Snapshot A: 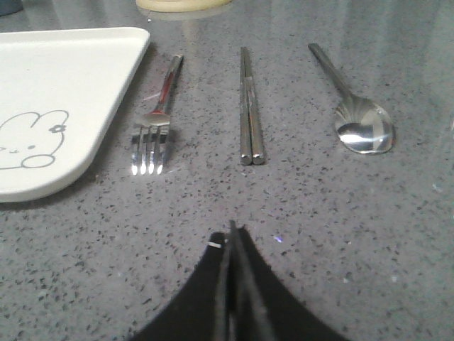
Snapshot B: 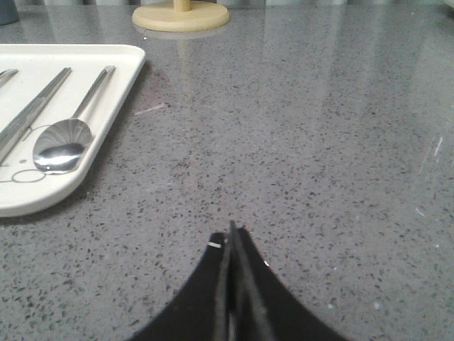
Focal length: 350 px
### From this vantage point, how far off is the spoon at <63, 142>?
0.237 m

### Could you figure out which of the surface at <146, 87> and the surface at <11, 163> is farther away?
the surface at <146, 87>

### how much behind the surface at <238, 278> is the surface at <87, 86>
0.245 m

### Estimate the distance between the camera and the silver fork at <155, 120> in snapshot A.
0.234 m

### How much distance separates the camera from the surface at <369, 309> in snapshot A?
0.135 m

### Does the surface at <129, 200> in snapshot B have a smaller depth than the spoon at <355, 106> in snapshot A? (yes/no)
yes

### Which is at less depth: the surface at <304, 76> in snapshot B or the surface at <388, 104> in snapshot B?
the surface at <388, 104> in snapshot B

